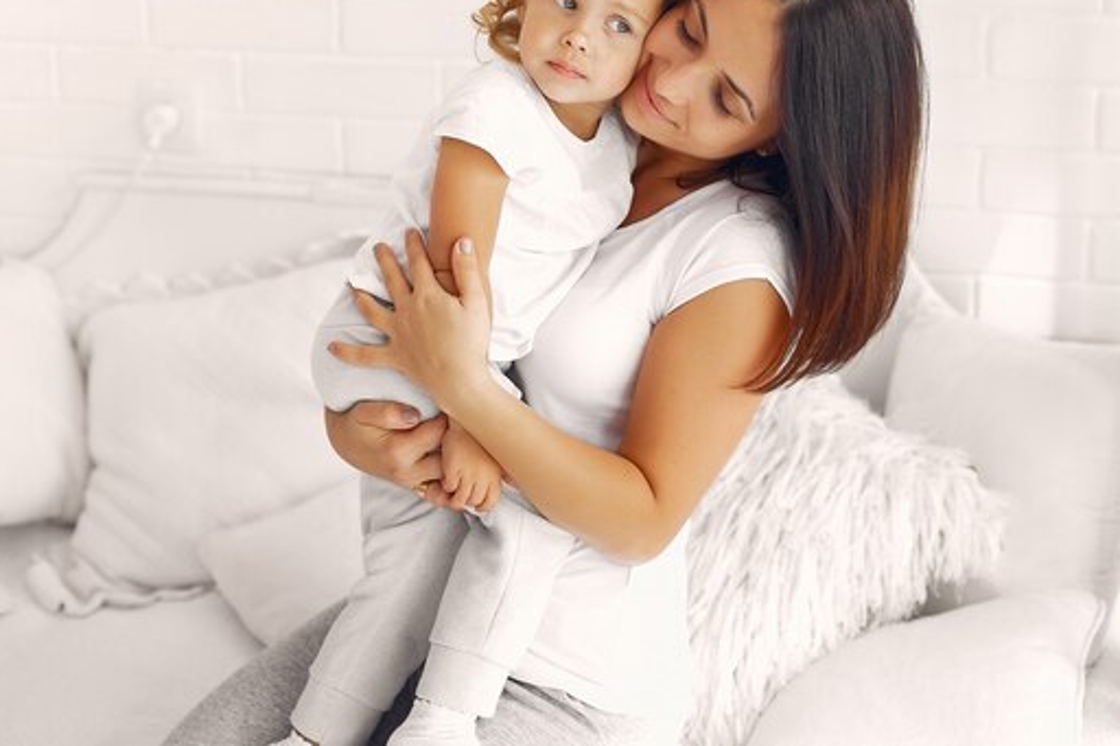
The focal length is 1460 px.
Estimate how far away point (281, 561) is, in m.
1.990
